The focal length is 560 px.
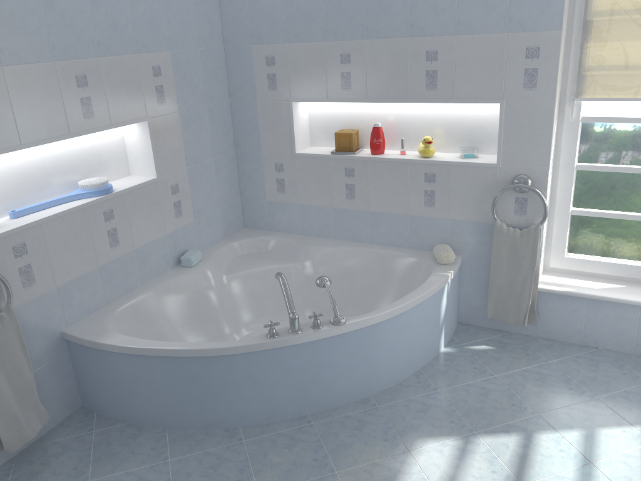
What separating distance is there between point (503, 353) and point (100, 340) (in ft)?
6.90

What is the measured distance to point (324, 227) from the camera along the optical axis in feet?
11.9

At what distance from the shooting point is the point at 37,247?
2.51m

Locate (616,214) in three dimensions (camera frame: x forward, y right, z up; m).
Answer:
(2.99, 1.59, 0.14)

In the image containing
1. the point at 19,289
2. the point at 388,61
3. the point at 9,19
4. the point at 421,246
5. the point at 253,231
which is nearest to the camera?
the point at 9,19

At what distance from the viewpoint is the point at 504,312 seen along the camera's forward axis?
10.5 ft

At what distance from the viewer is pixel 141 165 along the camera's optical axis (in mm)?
3139

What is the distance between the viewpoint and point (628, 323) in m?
2.96

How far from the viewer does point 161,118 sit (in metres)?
3.11

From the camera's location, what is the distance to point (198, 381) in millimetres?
2528

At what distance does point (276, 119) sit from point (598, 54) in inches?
72.3

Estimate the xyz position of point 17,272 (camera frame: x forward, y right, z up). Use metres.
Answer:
(2.43, -1.33, -0.14)

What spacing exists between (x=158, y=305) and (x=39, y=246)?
0.76m

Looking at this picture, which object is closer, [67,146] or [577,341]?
[67,146]

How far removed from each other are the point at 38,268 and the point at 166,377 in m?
0.76

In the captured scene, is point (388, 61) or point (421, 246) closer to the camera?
point (388, 61)

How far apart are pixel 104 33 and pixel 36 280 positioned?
1.22 metres

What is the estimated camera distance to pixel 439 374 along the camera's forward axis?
293cm

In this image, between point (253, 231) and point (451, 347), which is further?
point (253, 231)

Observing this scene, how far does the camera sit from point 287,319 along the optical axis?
3.48 meters

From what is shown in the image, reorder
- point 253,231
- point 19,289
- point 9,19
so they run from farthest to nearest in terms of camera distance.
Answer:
point 253,231 → point 19,289 → point 9,19

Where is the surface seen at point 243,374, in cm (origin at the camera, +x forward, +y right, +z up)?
(253, -35, -61)

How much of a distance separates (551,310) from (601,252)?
0.42 metres
